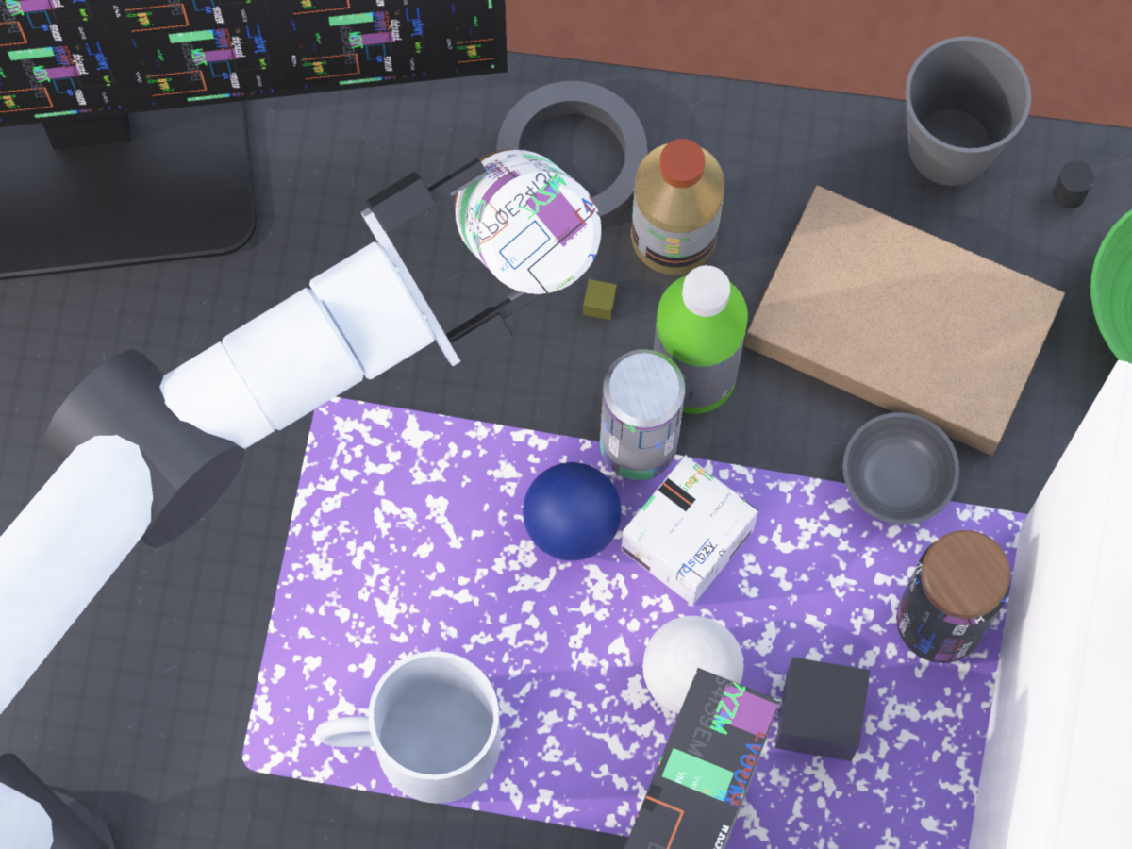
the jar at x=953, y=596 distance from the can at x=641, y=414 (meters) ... 0.23
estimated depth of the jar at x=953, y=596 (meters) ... 1.89
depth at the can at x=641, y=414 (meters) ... 1.92
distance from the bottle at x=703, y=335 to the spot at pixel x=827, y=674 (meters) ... 0.24
